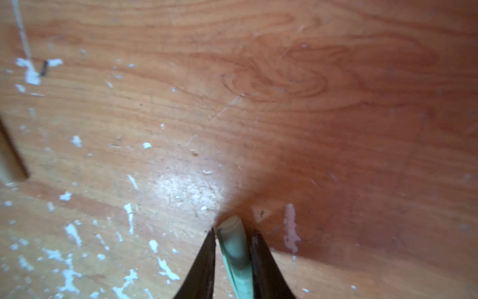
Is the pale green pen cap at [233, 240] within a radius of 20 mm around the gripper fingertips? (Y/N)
Y.
